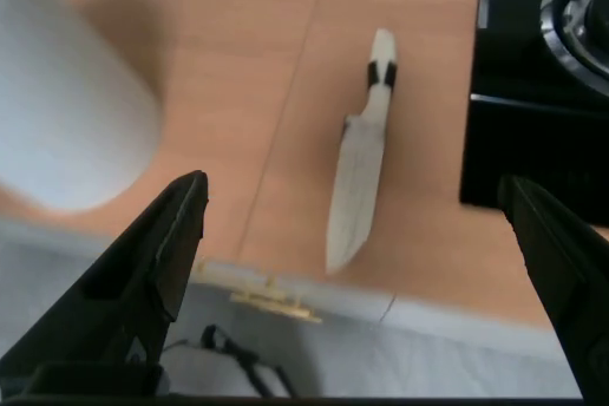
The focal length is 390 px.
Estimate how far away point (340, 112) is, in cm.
43.6
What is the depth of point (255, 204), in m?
0.396
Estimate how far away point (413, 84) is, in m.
0.444
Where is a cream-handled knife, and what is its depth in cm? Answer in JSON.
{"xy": [361, 146], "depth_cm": 39.8}
